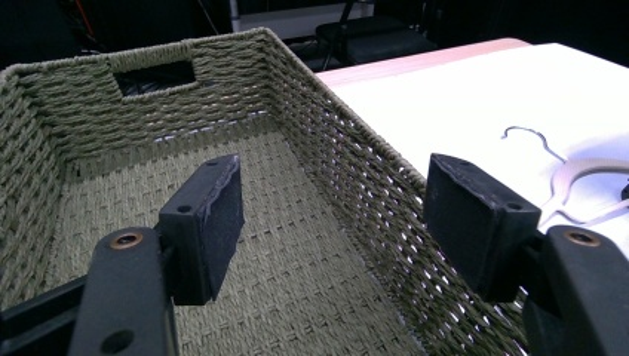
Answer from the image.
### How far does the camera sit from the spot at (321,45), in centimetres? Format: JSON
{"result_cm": 132.0}

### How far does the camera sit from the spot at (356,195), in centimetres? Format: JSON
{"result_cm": 25.8}

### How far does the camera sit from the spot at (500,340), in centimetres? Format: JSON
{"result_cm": 15.6}

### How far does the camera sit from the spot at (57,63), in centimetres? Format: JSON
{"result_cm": 30.1}

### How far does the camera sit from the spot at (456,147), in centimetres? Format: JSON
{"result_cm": 40.1}

